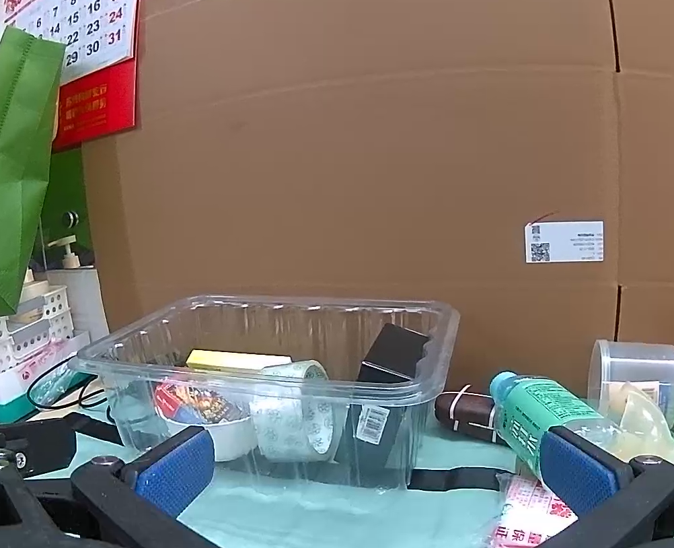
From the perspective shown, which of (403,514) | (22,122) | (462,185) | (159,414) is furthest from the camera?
(22,122)

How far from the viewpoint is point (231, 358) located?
1.693 feet

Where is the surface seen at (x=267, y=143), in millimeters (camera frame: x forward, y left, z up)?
(539, 77, 143)

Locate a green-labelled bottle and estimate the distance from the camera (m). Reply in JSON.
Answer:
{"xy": [545, 412], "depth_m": 0.322}

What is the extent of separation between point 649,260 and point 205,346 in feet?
1.633

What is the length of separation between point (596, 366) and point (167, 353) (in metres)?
0.441

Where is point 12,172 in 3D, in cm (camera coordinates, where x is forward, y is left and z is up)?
(54.3, 42.0, 13.7)

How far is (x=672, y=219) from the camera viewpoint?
418 mm

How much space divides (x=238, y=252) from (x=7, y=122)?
35.6 cm

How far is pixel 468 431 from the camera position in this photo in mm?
444

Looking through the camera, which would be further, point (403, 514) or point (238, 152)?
point (238, 152)

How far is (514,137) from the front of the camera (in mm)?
453

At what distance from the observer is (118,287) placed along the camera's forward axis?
26.21 inches

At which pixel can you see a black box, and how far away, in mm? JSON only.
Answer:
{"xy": [390, 355], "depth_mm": 410}

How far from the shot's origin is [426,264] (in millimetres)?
512

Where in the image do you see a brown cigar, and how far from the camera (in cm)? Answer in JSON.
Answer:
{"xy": [464, 412], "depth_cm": 44.8}

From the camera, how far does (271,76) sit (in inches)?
20.50

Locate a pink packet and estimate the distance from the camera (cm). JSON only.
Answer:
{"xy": [528, 513], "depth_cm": 28.6}

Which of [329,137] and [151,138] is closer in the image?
[329,137]

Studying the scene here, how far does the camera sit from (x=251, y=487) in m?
0.399

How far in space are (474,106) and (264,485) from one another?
39.9 centimetres
